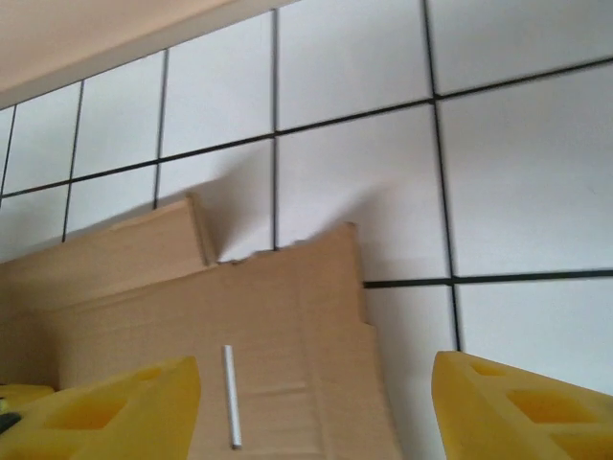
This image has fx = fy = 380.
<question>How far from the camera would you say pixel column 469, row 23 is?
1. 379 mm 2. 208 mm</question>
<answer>2.</answer>
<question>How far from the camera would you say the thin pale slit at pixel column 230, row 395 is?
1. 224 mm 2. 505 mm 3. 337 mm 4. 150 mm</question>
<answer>1.</answer>
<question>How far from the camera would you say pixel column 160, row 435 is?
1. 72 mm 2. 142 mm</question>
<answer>1.</answer>
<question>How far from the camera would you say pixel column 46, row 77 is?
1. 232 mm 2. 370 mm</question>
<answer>2.</answer>
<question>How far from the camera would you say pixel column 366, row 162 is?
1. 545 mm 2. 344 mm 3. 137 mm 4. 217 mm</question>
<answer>4.</answer>
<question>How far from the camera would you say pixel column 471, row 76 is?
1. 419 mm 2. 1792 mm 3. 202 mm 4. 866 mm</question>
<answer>3.</answer>
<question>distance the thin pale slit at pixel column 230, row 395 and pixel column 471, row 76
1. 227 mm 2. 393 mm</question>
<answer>1.</answer>
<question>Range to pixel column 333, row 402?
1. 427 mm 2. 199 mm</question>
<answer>2.</answer>
